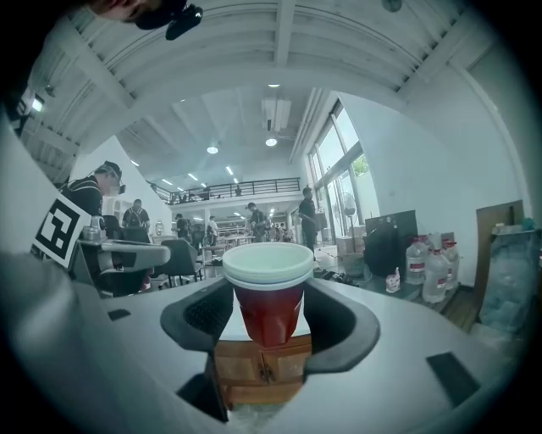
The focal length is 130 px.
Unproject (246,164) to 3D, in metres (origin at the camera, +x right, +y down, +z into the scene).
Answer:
(-1.410, -2.978, 6.972)

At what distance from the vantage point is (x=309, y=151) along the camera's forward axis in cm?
544.2

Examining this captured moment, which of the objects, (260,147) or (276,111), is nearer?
(276,111)

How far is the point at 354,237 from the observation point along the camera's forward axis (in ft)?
7.872

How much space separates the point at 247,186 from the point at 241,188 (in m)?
0.330

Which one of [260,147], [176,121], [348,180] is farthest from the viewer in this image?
[260,147]

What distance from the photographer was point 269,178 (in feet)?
22.043

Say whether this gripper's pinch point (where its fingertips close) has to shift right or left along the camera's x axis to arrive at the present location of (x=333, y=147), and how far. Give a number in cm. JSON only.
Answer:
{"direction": "right", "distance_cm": 208.7}

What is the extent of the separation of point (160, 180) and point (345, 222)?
1035.0 centimetres

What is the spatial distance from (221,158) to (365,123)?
670.2cm

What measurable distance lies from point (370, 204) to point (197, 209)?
7.228 meters

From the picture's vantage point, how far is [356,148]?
2597mm

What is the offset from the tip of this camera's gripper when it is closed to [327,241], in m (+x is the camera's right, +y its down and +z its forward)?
(2.337, 1.003, 4.925)

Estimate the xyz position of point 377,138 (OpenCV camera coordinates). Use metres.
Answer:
(2.004, -1.464, 1.788)

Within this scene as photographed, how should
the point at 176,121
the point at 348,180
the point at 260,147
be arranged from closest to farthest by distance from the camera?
the point at 348,180, the point at 176,121, the point at 260,147

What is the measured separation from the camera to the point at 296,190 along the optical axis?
21.776 ft

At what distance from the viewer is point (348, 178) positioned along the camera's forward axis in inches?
132.13

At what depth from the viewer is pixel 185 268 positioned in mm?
1238

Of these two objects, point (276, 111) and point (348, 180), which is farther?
point (276, 111)

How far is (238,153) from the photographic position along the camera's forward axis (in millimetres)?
6414

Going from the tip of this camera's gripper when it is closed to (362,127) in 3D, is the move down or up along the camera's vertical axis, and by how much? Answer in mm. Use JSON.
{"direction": "up", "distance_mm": 1940}

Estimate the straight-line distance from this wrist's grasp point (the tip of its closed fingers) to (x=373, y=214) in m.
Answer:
3.530

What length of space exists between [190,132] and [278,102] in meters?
4.050

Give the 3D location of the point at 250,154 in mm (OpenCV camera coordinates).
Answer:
(-1175, -3395, 6648)

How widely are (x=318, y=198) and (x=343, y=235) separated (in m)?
2.140

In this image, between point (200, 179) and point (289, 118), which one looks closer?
point (289, 118)

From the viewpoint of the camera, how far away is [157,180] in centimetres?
661.1
